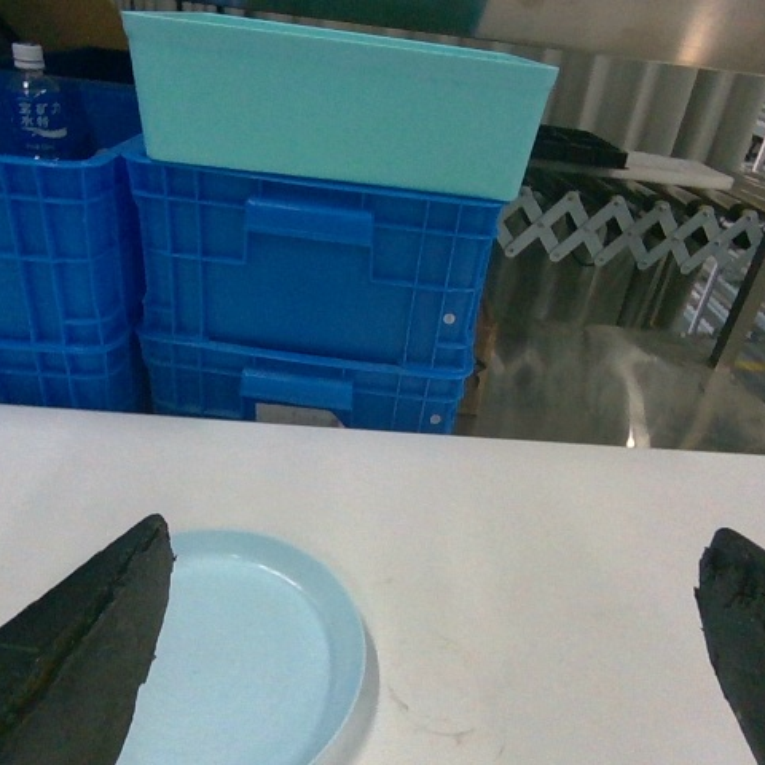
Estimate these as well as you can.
Query: Report the distance the teal box lies ahead of the fingertips along the gripper's heading. Answer in centimeters.
Result: 43.9 cm
Query: Is my end effector aligned on the teal box inside 2.6 cm?
Result: nope
Query: what move, relative to the hand itself, reaches the blue tray
Answer in centimeters.
Result: left 8.2 cm, down 24.1 cm, forward 16.5 cm
